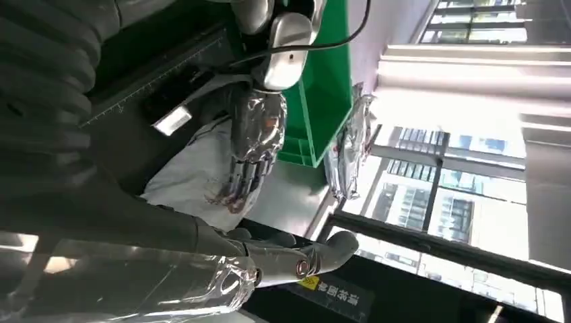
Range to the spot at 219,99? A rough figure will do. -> 0.45 m
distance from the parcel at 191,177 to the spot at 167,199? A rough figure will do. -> 0.04 m
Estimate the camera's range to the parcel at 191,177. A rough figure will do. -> 0.41 m
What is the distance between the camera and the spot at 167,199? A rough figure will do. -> 0.39 m
